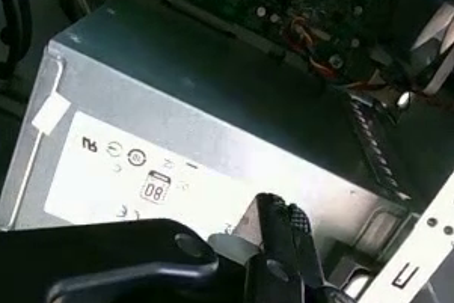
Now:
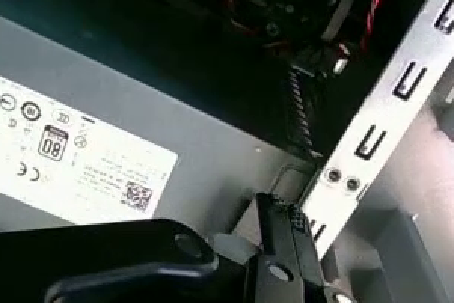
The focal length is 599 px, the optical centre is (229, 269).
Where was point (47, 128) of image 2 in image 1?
[151, 174]
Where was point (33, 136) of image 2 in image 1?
[137, 180]
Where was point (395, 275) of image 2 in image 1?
[447, 297]
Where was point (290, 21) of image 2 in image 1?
[359, 57]
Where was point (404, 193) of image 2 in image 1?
out of view
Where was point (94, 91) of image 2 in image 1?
[199, 139]
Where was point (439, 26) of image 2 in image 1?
out of view
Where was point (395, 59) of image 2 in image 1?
out of view
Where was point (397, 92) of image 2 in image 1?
out of view
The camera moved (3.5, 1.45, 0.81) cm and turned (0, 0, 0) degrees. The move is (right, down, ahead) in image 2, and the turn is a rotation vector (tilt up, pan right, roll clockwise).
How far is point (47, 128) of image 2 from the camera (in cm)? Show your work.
Same point in image 1: (151, 174)
Lens distortion: small
Without the rotation = (151, 174) rotated by (0, 0, 0) degrees = (151, 174)
Disparity in x = 151 − 47 = 104 px
Pixels from centre = 151 − 229 = -78 px
Depth = (focal length × move right − pixels from centre × move ahead) ÷ disparity = (599 × 3.5 − (-78) × 0.81) ÷ 104 = (2096.5 − (-63.18)) ÷ 104 = 2159.68 ÷ 104 = 20.8 cm
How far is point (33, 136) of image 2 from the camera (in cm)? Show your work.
Same point in image 1: (137, 180)
Lens distortion: small
Without the rotation = (137, 180) rotated by (0, 0, 0) degrees = (137, 180)
Disparity in x = 137 − 33 = 104 px
Pixels from centre = 137 − 229 = -92 px
Depth = (focal length × move right − pixels from centre × move ahead) ÷ disparity = (599 × 3.5 − (-92) × 0.81) ÷ 104 = (2096.5 − (-74.52)) ÷ 104 = 2171.02 ÷ 104 = 20.9 cm
